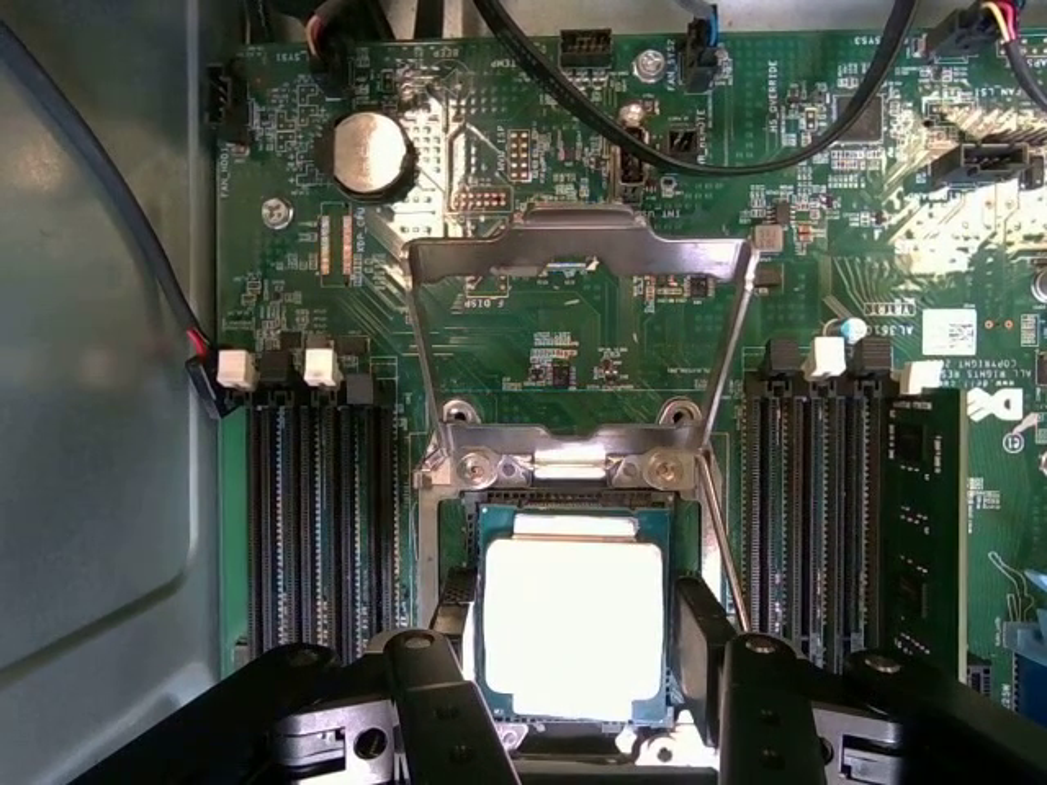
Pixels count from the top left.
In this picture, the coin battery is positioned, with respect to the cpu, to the left.
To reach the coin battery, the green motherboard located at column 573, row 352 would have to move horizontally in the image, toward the left.
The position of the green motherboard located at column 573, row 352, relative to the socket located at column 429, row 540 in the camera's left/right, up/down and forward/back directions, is 3.6 cm to the right, 4.7 cm up and 0.0 cm forward.
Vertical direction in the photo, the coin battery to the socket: down.
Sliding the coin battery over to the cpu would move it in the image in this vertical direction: down.
